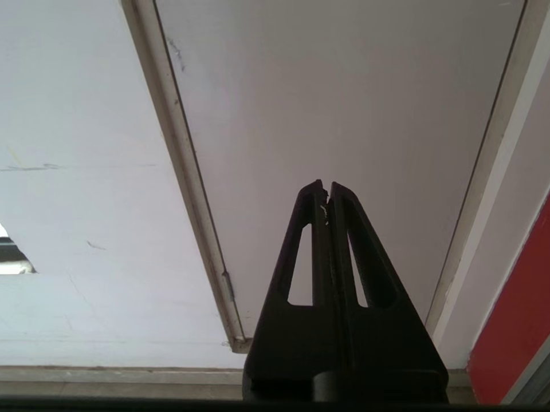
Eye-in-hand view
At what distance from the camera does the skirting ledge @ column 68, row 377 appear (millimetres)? 1218 mm
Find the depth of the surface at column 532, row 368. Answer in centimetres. 67.0 cm
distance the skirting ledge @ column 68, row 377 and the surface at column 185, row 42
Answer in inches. 46.4 in
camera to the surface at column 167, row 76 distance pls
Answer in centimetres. 58.2 cm
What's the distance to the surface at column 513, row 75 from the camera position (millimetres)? 536 mm
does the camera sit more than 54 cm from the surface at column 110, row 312 yes
